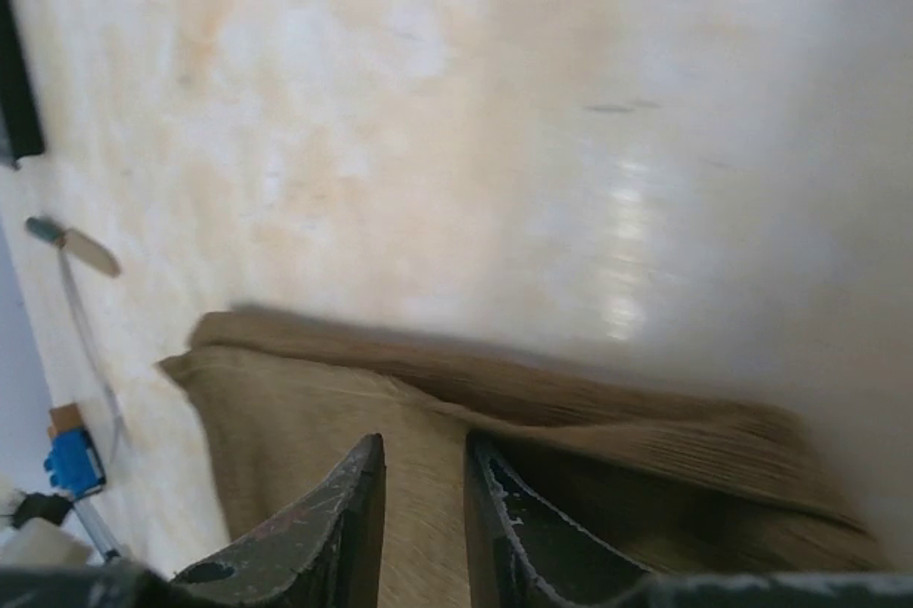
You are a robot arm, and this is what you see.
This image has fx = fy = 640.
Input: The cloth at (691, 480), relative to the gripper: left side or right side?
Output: The answer is right.
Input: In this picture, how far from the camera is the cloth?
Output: About 10.8 centimetres from the camera.
